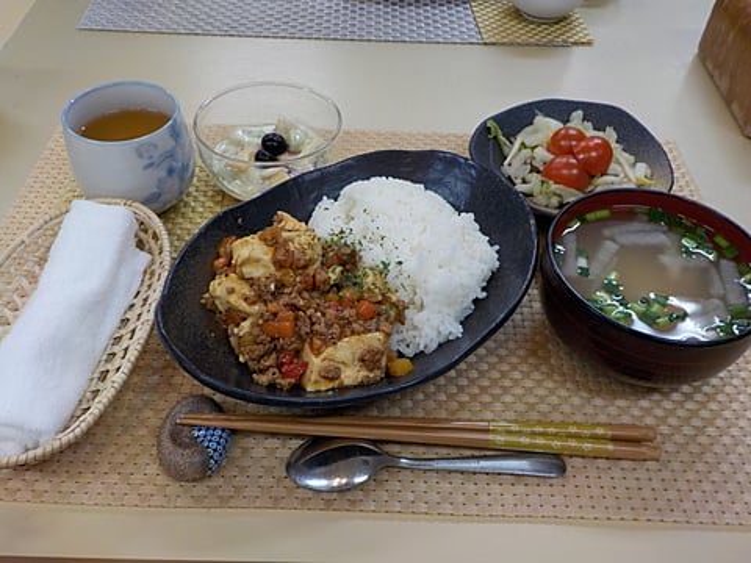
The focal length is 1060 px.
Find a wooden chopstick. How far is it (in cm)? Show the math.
Pixel: (426, 433)
Edge pixels: (182, 419), (656, 452)
Apparent size = √((656 - 182)² + (452 - 419)²) = 475 px
Actual size ≈ 23.2 cm
Distance = focal length × actual size / apparent size = 1060 × 23.2 / 475 = 51.8 cm
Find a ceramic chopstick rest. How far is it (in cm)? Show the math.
Pixel: (191, 441)
Edge pixels: (185, 480), (199, 394)
Apparent size = √((199 - 185)² + (480 - 394)²) = 87 px
Actual size ≈ 4.2 cm
Distance = focal length × actual size / apparent size = 1060 × 4.2 / 87 = 51.2 cm
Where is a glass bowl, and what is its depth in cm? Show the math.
Pixel: (252, 139)
Edge pixels: (199, 152), (340, 114)
Apparent size = √((340 - 199)² + (152 - 114)²) = 146 px
Actual size ≈ 9.5 cm
Distance = focal length × actual size / apparent size = 1060 × 9.5 / 146 = 69.0 cm
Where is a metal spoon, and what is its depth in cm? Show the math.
Pixel: (371, 460)
Edge pixels: (287, 463), (565, 466)
Apparent size = √((565 - 287)² + (466 - 463)²) = 278 px
Actual size ≈ 13.4 cm
Distance = focal length × actual size / apparent size = 1060 × 13.4 / 278 = 51.1 cm
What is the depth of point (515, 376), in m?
0.559
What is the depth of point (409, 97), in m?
0.793
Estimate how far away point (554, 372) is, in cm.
56.2
